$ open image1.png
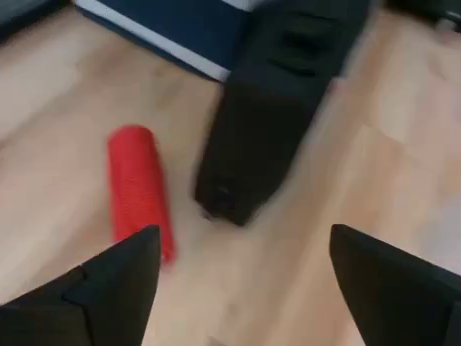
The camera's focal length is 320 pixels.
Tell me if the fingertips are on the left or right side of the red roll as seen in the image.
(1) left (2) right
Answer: (2) right
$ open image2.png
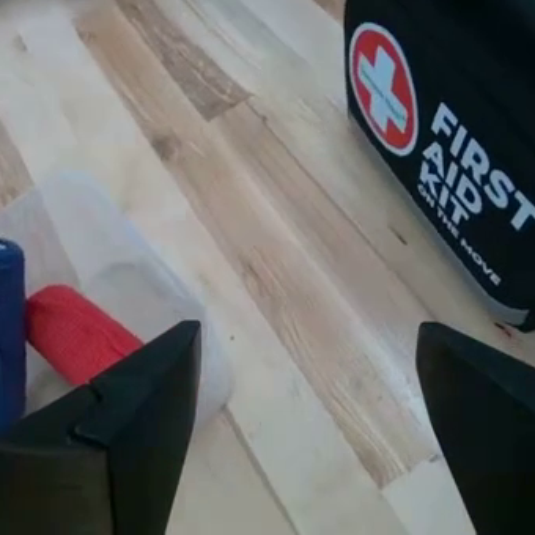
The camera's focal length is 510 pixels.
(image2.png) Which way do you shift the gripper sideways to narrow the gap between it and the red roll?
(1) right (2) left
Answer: (2) left
